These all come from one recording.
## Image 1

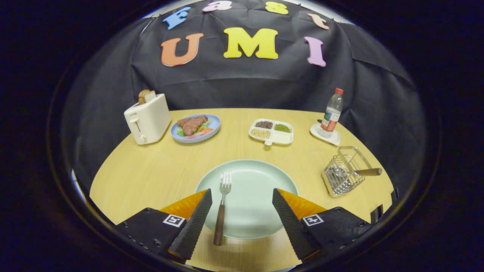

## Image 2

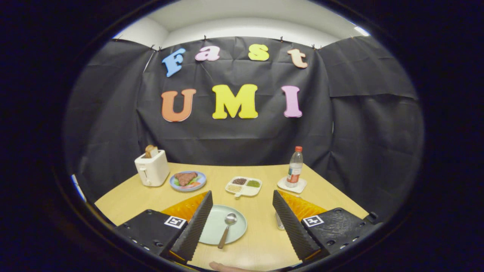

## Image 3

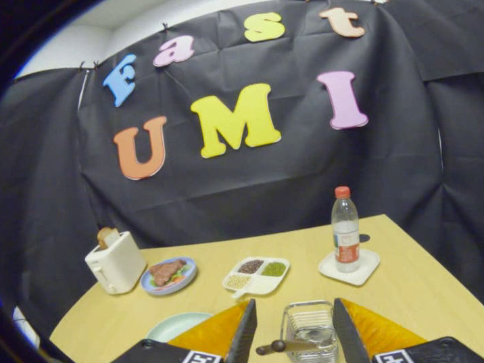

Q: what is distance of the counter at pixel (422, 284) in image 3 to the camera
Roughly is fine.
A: It's 11in away.
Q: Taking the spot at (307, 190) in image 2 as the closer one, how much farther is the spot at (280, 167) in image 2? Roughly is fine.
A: Depth difference is 12in.
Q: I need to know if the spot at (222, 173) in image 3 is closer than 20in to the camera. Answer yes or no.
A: No.
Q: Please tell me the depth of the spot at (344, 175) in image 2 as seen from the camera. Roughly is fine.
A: Depth: 29in.
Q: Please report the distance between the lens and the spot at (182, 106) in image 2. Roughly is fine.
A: Close to 33in.
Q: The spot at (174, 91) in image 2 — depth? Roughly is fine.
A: Looks like 32in.
